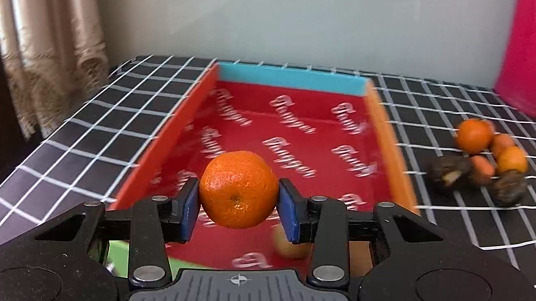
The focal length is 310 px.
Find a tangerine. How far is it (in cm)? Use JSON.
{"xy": [238, 186], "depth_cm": 12.1}
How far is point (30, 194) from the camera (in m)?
0.226
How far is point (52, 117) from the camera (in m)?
0.500
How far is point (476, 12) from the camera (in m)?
0.406
